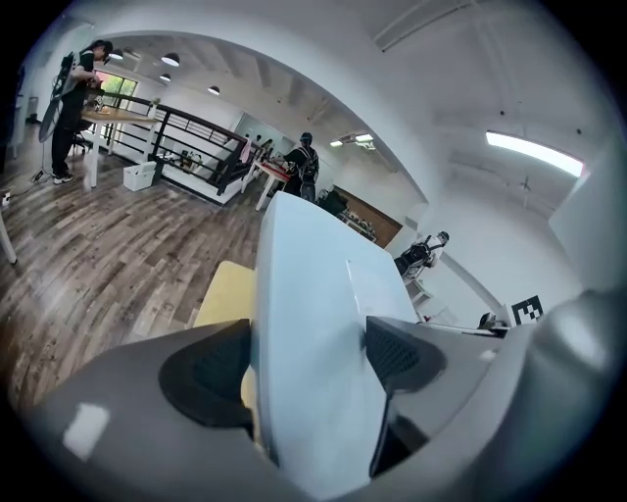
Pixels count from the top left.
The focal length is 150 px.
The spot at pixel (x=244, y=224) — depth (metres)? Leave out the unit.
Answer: 2.00
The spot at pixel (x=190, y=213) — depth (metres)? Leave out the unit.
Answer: 1.45
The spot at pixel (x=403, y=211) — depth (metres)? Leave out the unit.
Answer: 3.57
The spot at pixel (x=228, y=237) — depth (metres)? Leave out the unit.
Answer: 1.56
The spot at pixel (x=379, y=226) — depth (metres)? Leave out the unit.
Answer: 4.13
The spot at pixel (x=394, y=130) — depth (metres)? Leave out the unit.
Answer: 1.83
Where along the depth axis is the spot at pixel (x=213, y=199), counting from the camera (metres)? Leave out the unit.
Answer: 1.87
